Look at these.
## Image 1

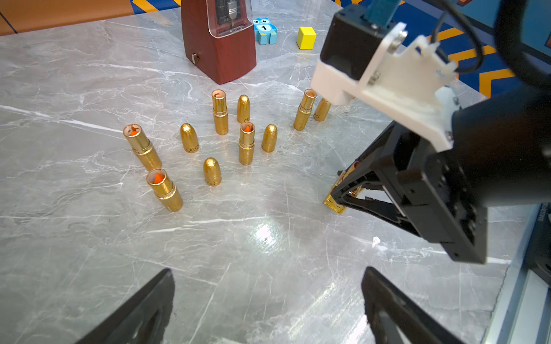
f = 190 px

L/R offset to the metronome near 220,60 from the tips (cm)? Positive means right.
-7.6

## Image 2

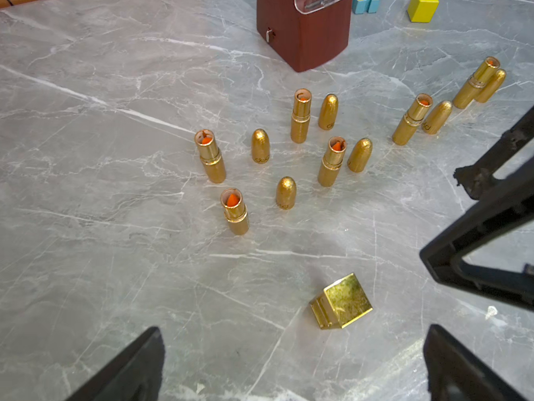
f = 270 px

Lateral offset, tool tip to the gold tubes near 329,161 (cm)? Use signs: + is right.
3.0

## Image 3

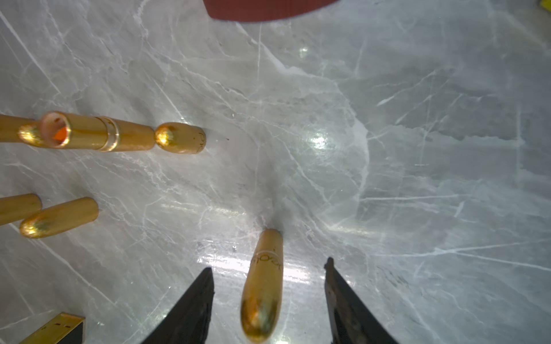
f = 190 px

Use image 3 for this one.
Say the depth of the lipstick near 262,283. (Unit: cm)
8.7

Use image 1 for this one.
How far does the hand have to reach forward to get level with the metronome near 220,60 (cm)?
27.6

